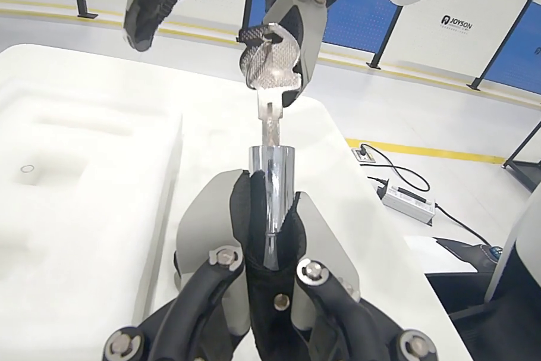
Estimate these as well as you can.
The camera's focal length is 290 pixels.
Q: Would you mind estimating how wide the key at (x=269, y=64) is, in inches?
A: 1.0 inches or so.
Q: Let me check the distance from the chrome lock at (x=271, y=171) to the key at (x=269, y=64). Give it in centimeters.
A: Around 4.5 centimeters, point to point.
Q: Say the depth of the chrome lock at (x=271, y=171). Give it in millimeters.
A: Estimated at 109 millimeters.
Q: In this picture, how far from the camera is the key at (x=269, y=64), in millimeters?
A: Somewhere near 116 millimeters.
